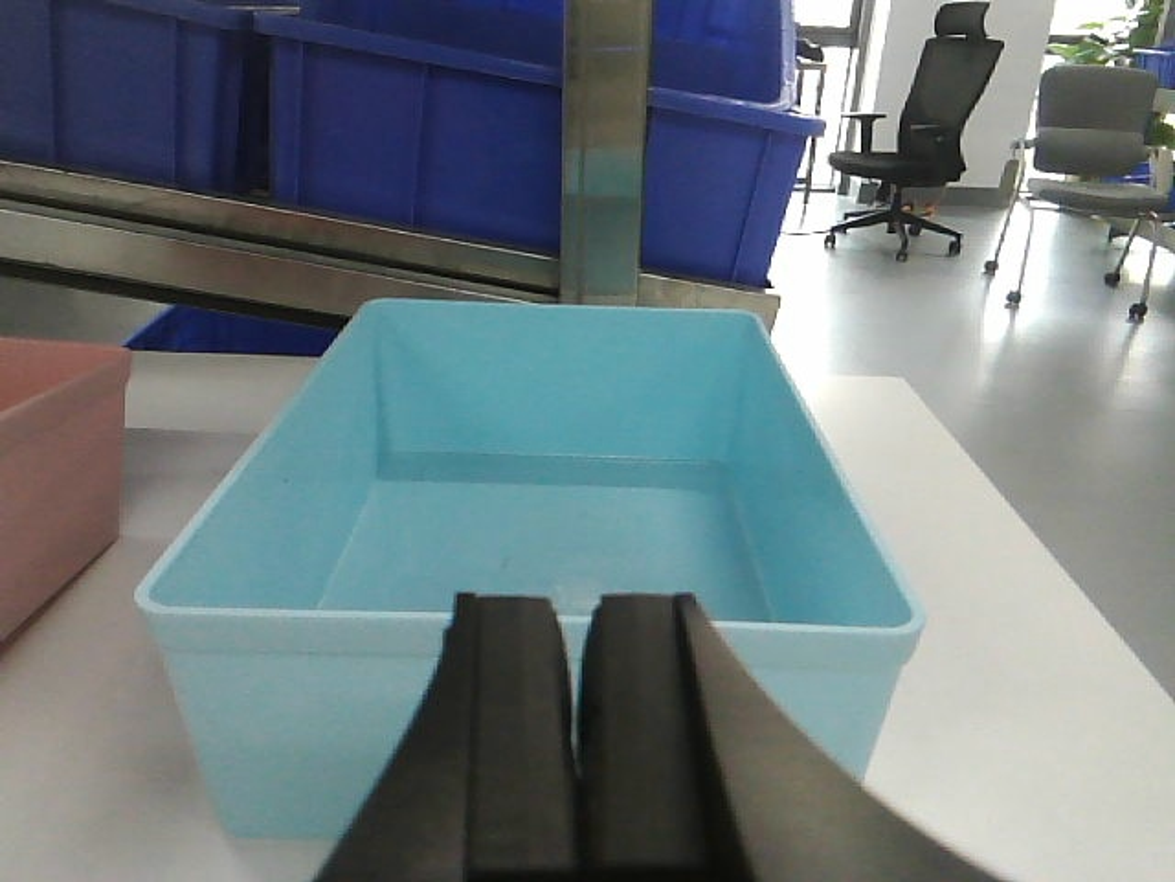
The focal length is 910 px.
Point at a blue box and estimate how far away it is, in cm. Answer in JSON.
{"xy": [259, 699], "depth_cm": 28.9}
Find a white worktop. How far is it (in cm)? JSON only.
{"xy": [992, 644], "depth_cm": 44.1}
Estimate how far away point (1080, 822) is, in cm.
34.8
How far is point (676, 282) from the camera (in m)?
0.786
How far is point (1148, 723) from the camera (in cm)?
39.7
